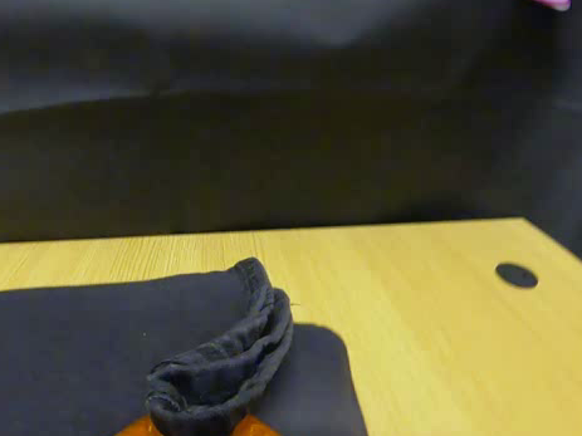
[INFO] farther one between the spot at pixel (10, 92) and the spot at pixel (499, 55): The spot at pixel (499, 55)
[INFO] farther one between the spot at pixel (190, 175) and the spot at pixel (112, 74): The spot at pixel (190, 175)
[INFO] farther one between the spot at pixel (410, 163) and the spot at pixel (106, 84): The spot at pixel (410, 163)
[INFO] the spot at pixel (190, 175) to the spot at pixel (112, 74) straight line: 13.8 centimeters
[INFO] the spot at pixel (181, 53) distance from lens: 32.8 centimeters
